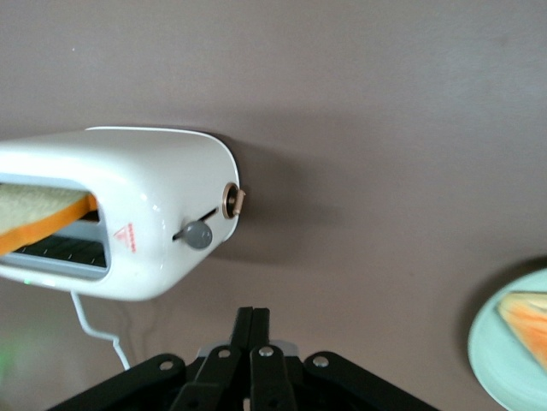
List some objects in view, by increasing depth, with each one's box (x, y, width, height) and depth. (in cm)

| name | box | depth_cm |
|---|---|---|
| bread slice | [0, 184, 97, 71] | 24.5 |
| white toaster | [0, 127, 244, 174] | 25.2 |
| bread slice | [497, 292, 50, 79] | 31.8 |
| light green plate | [468, 270, 79, 141] | 35.8 |

